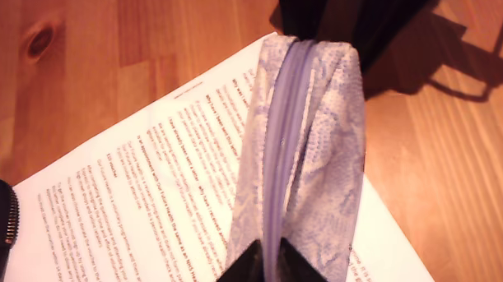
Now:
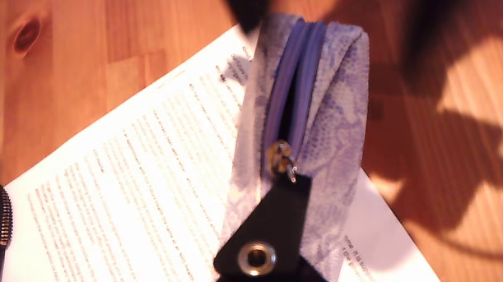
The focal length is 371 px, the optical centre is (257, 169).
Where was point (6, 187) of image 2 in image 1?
[14, 186]
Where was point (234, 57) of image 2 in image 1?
[251, 72]
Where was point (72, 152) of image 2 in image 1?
[83, 155]
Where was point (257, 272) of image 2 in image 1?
moved
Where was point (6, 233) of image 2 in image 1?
[12, 231]
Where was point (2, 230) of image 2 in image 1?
[8, 228]
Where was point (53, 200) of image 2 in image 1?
[61, 201]
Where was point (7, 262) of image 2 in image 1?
[11, 261]
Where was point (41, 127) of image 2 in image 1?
[54, 129]
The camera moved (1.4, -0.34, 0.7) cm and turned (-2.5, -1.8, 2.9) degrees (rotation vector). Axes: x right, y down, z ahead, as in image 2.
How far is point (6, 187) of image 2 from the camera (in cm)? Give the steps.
Match in image 1: (14, 186)
Lens distortion: small
Corrected for the turn = (14, 186) rotated by (2.5, 1.8, -2.9) degrees = (31, 181)
Disparity in x = 31 − 6 = 25 px
Pixels from centre = 31 − 257 = -226 px
Depth = (focal length × move right − pixels from centre × move ahead) / disparity = (371 × 1.4 − (-226) × 0.7) / 25 = (519.4 − (-158.2)) / 25 = 677.6 / 25 = 27.1 cm
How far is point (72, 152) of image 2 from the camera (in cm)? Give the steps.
Match in image 1: (83, 155)
Lens distortion: small
Corrected for the turn = (83, 155) rotated by (2.5, 1.8, -2.9) degrees = (96, 148)
Disparity in x = 96 − 72 = 24 px
Pixels from centre = 96 − 257 = -161 px
Depth = (focal length × move right − pixels from centre × move ahead) / disparity = (371 × 1.4 − (-161) × 0.7) / 24 = (519.4 − (-112.7)) / 24 = 632.1 / 24 = 26.3 cm
